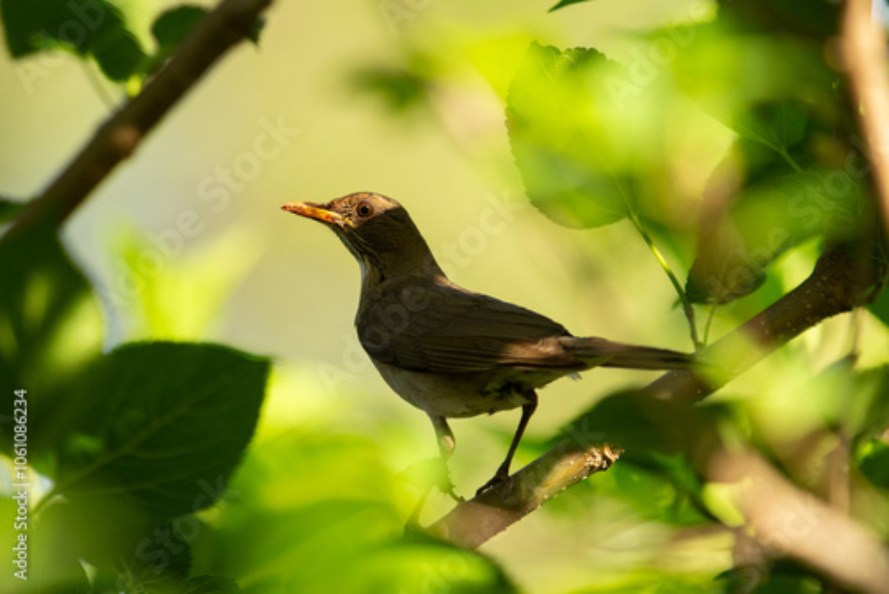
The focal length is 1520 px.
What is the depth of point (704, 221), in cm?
81.7
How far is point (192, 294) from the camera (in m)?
0.919
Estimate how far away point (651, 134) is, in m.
0.799
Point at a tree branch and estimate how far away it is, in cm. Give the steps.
Pixel: (678, 386)
Edge pixels: (447, 539), (870, 269)
Span in pixels = √((870 - 447)² + (539 - 269)²) = 502 px
Physical span ≈ 27.0 cm
Distance = focal length × physical span / span in pixels = 1520 × 27.0 / 502 = 81.8 cm
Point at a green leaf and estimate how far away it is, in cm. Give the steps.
Pixel: (162, 425)
Edge pixels: (56, 486), (267, 369)
Span in pixels = √((267 - 56)² + (486 - 369)²) = 241 px
Physical span ≈ 10.6 cm
Distance = focal length × physical span / span in pixels = 1520 × 10.6 / 241 = 66.9 cm
